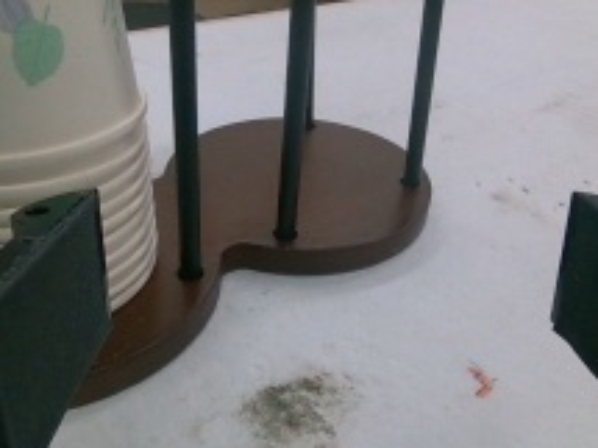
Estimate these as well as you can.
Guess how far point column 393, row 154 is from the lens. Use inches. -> 10.5 inches
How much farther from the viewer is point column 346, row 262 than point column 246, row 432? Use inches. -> 2.2 inches
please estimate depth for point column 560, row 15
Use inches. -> 21.9 inches
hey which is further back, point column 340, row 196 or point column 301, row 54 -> point column 340, row 196
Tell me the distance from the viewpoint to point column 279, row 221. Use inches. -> 8.0 inches
